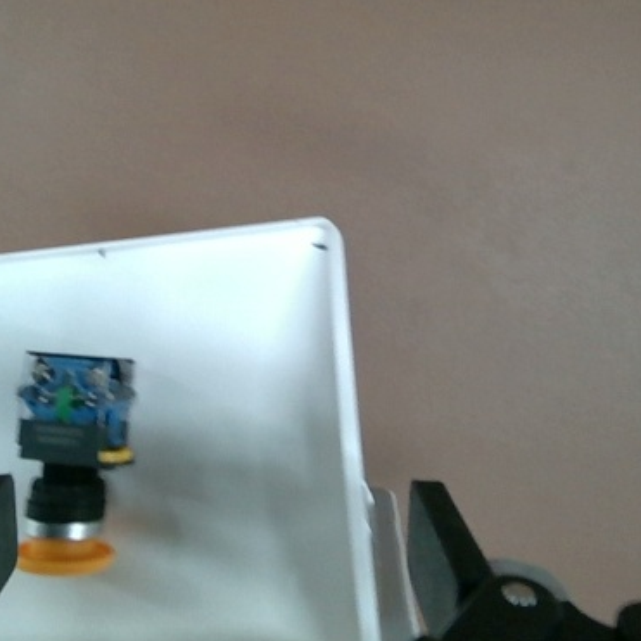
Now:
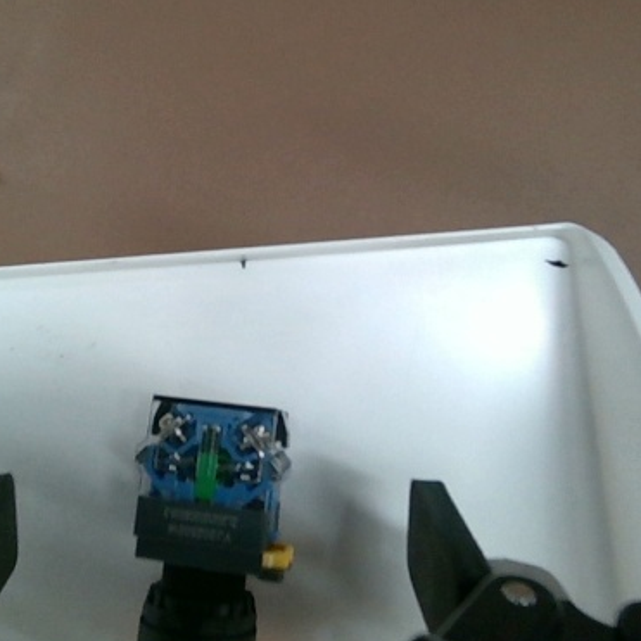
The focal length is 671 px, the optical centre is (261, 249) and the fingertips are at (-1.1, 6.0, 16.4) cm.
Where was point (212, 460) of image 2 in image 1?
[67, 393]
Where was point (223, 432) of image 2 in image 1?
[74, 375]
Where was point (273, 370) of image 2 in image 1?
[125, 329]
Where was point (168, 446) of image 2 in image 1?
[38, 385]
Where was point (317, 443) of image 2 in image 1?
[155, 378]
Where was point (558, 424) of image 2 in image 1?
[308, 364]
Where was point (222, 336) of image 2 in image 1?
[88, 306]
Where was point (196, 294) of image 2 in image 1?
[70, 277]
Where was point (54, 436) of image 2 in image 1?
out of view
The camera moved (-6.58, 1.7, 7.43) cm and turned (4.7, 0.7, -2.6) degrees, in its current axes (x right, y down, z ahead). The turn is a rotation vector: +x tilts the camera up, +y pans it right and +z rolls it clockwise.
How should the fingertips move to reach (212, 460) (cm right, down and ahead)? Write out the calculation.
Match in image 1: (67, 393)
Lens distortion: small
Corrected for the turn = (67, 393) rotated by (-4.7, -0.7, 2.6) degrees = (46, 443)
Parallax in x = 46 − 212 = -166 px
Pixels from centre = 46 − 261 = -215 px
Depth = (focal length × move right − pixels from centre × move ahead) / parallax = (671 × (-6.58) − (-215) × 7.43) / (-166) = (-4415.18 − (-1597.45)) / (-166) = -2817.73 / (-166) = 17.0 cm
Right of the camera = (x − centre x) × depth / focal length = (212 − 261) × 17.0 / 671 = -1.2 cm
Down from the camera = (y − centre y) × depth / focal length = (460 − 249) × 17.0 / 671 = 5.3 cm
Offset = (right, down, depth) − fingertips = (-1.2, 5.3, 17.0) − (-1.1, 6.0, 16.4) = (-0.1, -0.7, 0.6) cm
Between the fingers? maybe
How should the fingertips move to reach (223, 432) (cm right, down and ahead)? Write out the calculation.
Match in image 1: (74, 375)
Lens distortion: small
Corrected for the turn = (74, 375) rotated by (-4.7, -0.7, 2.6) degrees = (55, 424)
Parallax in x = 55 − 223 = -168 px
Pixels from centre = 55 − 261 = -206 px
Depth = (focal length × move right − pixels from centre × move ahead) / parallax = (671 × (-6.58) − (-206) × 7.43) / (-168) = (-4415.18 − (-1530.58)) / (-168) = -2884.6 / (-168) = 17.2 cm
Right of the camera = (x − centre x) × depth / focal length = (223 − 261) × 17.2 / 671 = -1.0 cm
Down from the camera = (y − centre y) × depth / focal length = (432 − 249) × 17.2 / 671 = 4.7 cm
Offset = (right, down, depth) − fingertips = (-1.0, 4.7, 17.2) − (-1.1, 6.0, 16.4) = (0.1, -1.3, 0.8) cm
Between the fingers? maybe
